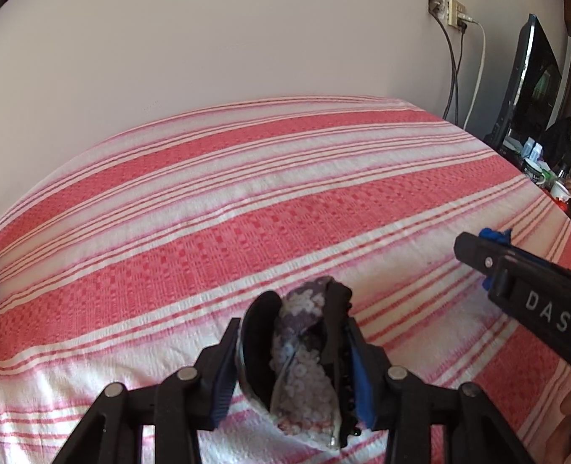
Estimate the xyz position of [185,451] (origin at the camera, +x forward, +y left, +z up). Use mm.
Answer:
(41, 25, -51)

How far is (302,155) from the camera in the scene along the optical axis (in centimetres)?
24.9

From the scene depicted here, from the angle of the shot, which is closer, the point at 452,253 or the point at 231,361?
the point at 231,361

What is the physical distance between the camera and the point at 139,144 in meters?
0.277

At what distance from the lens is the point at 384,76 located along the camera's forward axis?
1.392ft

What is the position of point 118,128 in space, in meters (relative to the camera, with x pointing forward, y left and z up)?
(0.272, 0.222, 0.145)

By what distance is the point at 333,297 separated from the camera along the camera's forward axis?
103mm

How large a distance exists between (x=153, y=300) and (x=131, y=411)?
86 mm

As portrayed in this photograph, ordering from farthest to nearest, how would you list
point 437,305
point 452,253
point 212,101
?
point 212,101 > point 452,253 > point 437,305

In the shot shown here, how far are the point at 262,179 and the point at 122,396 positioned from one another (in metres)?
0.190

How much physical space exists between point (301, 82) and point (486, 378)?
1.423ft

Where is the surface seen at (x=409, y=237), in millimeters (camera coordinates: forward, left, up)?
(169, -88, -2)

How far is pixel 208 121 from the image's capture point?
31.0cm

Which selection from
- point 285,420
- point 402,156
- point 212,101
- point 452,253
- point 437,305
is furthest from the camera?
point 212,101

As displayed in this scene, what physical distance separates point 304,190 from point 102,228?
0.586ft

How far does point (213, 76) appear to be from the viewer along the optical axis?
0.983 feet

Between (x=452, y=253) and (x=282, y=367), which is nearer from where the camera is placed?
(x=282, y=367)

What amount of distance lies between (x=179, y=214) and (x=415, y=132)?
0.324 meters

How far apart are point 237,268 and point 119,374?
0.095 metres

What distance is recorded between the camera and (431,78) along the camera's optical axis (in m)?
0.474

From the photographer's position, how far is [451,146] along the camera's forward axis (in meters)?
0.294

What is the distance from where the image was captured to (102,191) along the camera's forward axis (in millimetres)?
227

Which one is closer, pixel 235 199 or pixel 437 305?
pixel 437 305
